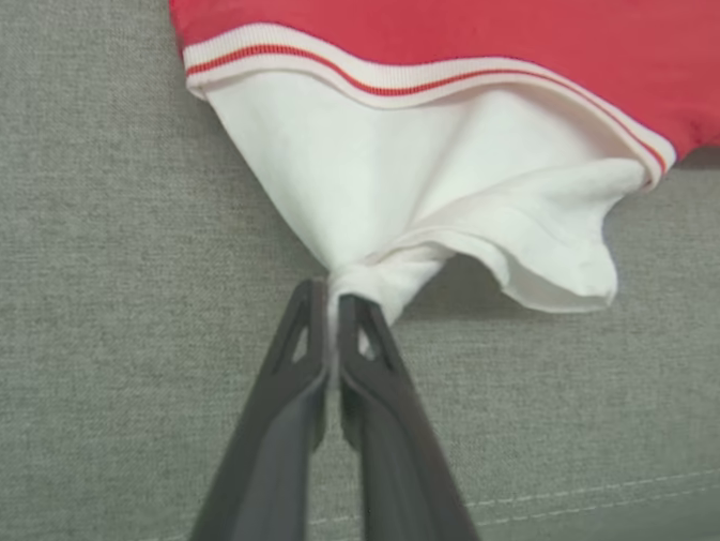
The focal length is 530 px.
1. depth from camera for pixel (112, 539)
Roughly 12.8 cm.
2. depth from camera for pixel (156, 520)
Roughly 13.2 cm.
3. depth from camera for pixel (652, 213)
Roughly 19.4 cm.
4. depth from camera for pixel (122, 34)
Roughly 15.8 cm.
